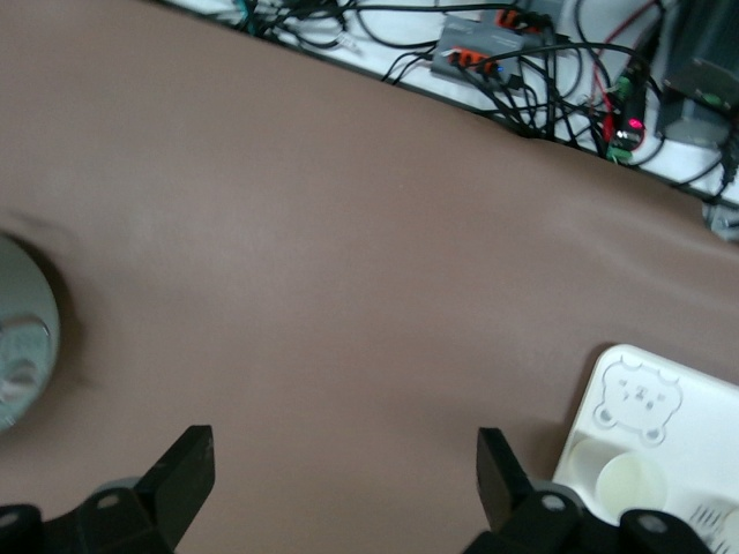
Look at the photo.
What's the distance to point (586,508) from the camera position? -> 4.2 in
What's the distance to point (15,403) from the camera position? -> 17.6 in
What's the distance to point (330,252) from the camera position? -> 21.0 in
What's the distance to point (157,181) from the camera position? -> 20.8 in
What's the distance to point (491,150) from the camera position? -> 21.4 in
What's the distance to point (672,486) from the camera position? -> 21.1 in
